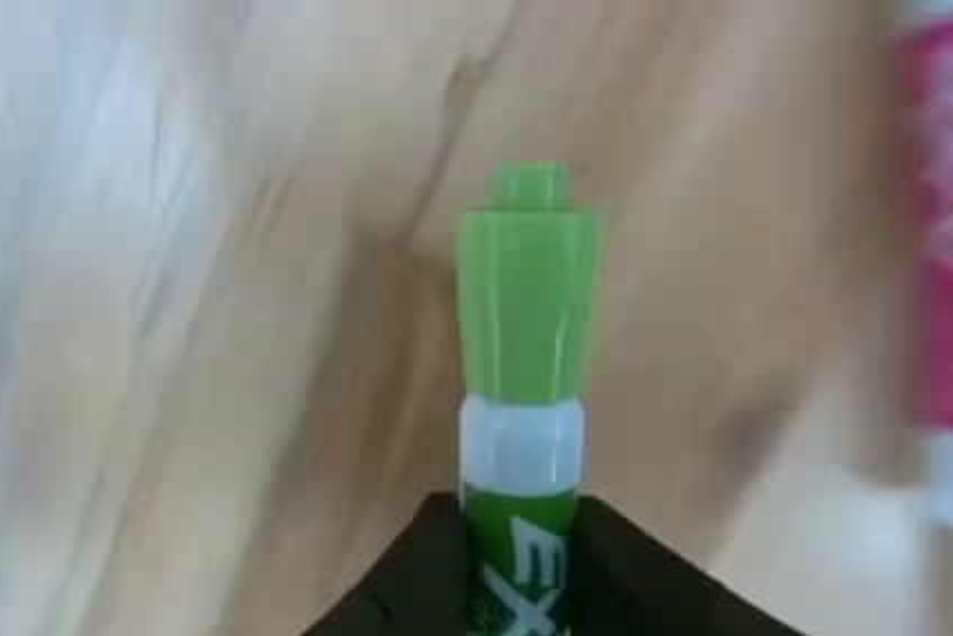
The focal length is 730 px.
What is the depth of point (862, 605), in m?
0.14
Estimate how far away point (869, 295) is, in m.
0.12
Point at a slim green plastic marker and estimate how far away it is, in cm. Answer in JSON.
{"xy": [530, 242], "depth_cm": 7.9}
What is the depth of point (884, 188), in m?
0.12
